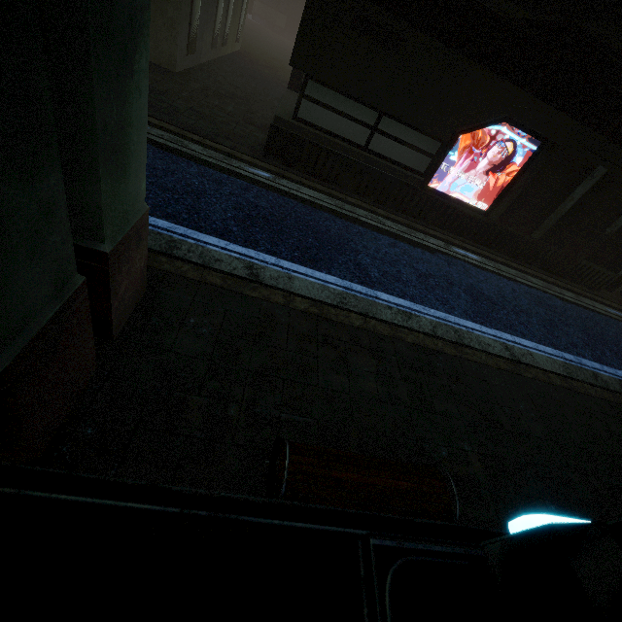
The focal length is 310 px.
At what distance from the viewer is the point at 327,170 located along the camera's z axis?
819 centimetres

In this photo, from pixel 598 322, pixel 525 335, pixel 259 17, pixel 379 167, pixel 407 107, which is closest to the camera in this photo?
pixel 525 335

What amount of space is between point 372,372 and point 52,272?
3.46m

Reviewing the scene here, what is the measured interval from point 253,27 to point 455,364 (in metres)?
42.7

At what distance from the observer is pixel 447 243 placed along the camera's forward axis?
350 inches

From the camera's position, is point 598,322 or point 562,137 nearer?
point 562,137

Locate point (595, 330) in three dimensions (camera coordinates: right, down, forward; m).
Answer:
(7.62, 0.53, 8.34)

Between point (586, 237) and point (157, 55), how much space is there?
14644 millimetres

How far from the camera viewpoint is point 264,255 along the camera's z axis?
510 centimetres

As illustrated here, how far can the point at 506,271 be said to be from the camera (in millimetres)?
9008

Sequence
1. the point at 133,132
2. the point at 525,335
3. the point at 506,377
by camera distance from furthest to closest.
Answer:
the point at 525,335 > the point at 506,377 > the point at 133,132

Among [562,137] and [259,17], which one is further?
[259,17]

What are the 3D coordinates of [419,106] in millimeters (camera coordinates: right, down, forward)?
(2522, -4761, 7238)

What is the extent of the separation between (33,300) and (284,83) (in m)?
19.3

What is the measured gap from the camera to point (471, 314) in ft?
20.9

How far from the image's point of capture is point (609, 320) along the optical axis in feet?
30.9

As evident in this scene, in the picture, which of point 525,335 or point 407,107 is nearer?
point 525,335

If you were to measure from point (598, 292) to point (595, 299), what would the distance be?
28.9 inches

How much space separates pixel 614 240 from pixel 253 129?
1144cm

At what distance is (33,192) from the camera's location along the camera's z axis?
149cm

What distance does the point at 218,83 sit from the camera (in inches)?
452

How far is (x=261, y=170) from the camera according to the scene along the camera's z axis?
7559 millimetres

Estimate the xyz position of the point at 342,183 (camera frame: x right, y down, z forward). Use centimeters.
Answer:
(85, -345, 841)
